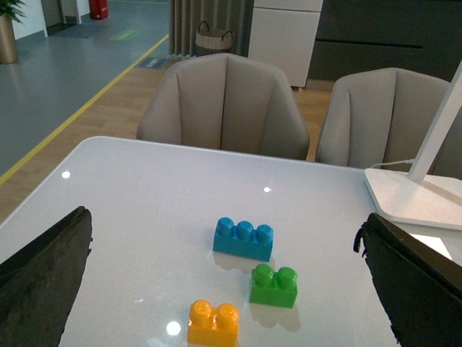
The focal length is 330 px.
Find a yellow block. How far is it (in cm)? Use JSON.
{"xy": [213, 322], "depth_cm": 39.9}
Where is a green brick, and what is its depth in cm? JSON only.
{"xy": [274, 287], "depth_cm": 45.1}
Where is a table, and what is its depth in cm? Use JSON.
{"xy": [146, 223], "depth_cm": 61.7}
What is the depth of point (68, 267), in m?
0.085
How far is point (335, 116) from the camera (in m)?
0.860
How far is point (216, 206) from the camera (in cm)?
66.5
